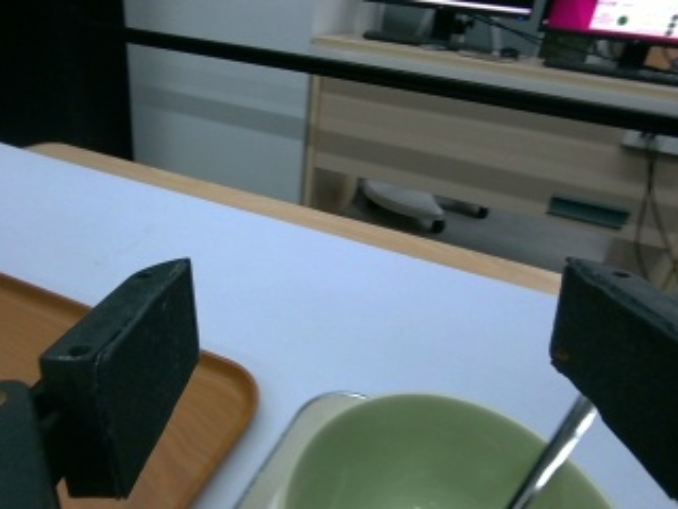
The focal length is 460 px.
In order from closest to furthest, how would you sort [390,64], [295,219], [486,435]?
1. [486,435]
2. [295,219]
3. [390,64]

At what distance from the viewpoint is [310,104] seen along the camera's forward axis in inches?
58.77

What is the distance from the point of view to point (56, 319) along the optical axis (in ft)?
1.029

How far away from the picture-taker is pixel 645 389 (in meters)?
0.072

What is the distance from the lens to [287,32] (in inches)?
54.80

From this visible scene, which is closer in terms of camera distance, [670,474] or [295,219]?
[670,474]

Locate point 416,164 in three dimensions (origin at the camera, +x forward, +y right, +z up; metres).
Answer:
(1.451, 0.244, 0.284)

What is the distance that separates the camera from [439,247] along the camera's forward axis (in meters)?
0.537

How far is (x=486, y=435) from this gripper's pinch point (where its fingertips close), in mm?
124

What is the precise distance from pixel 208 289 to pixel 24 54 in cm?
134.2

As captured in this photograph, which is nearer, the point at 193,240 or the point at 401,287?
the point at 401,287

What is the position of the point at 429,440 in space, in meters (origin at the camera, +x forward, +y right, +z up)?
(0.205, 0.040, -0.083)

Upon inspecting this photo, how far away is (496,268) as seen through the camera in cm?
49.6

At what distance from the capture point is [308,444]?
0.559ft

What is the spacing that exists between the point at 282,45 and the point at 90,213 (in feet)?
3.687

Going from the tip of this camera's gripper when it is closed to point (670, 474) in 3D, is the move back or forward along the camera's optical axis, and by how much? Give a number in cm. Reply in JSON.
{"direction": "back", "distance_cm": 4.4}

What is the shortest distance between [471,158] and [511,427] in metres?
1.277

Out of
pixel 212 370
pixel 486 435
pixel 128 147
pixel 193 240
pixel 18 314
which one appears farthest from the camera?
pixel 128 147

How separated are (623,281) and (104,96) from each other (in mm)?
1658

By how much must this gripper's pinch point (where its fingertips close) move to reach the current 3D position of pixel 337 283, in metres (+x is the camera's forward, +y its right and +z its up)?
(0.289, -0.009, -0.016)

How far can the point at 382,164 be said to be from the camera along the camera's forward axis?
4.910 feet

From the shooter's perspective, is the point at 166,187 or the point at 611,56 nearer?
the point at 166,187

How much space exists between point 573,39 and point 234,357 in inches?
66.69

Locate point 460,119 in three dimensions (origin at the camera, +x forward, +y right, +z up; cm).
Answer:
(133.7, 35.4, 39.2)

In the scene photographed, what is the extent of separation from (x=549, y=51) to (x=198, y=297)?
1.650 m

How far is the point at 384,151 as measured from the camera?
1475 mm

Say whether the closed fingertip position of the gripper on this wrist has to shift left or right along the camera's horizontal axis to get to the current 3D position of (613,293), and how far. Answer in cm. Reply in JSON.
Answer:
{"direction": "right", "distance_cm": 4.0}
